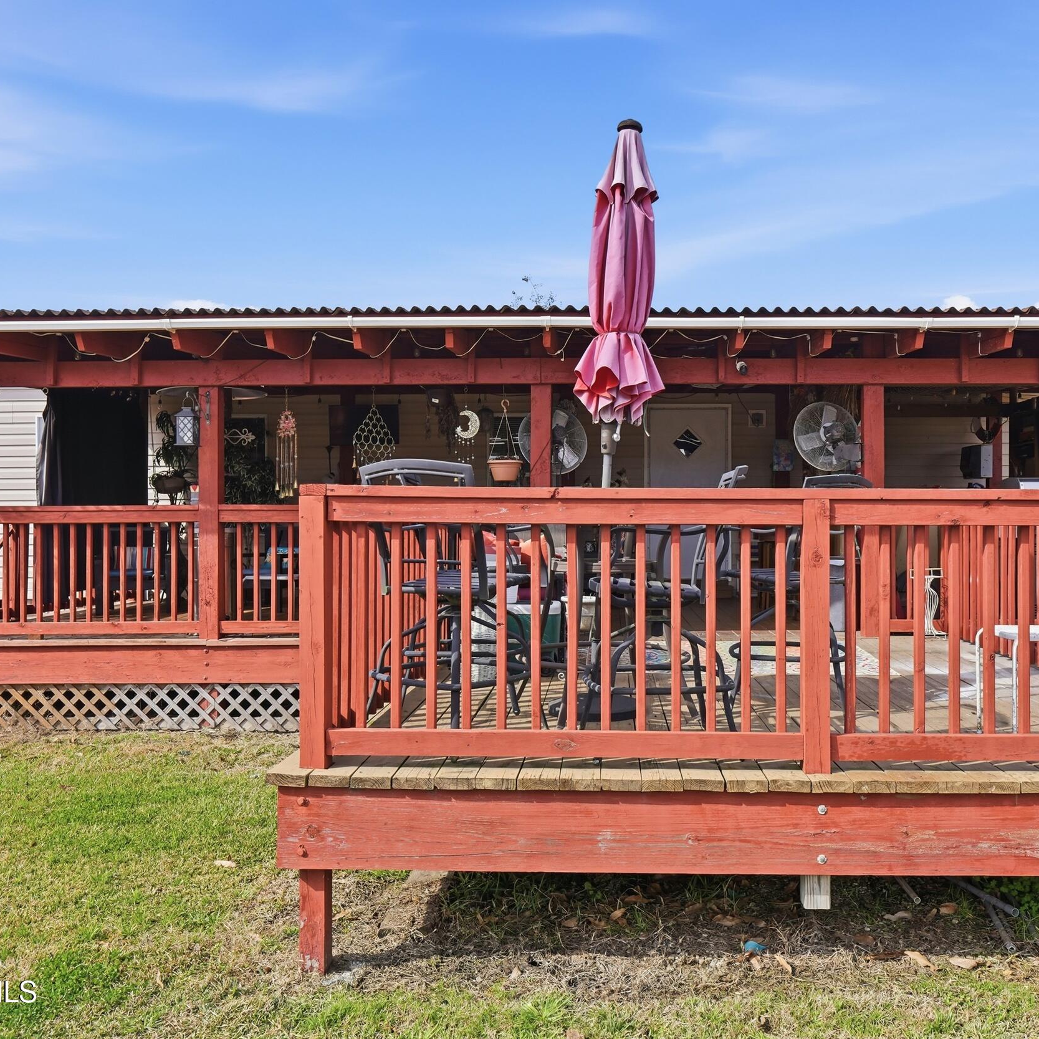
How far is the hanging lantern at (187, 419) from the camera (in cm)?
666.0
